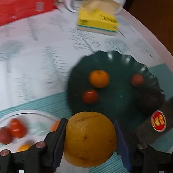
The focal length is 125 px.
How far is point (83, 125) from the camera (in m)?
0.09
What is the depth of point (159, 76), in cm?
34.9
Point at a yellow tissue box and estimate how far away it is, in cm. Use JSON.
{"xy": [98, 20], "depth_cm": 34.0}
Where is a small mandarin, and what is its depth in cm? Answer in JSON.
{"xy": [99, 78], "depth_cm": 24.4}
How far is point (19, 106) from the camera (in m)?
0.21
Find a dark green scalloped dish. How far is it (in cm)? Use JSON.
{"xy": [116, 99], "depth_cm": 26.3}
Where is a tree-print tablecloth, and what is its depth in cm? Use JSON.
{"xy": [9, 59], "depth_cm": 25.9}
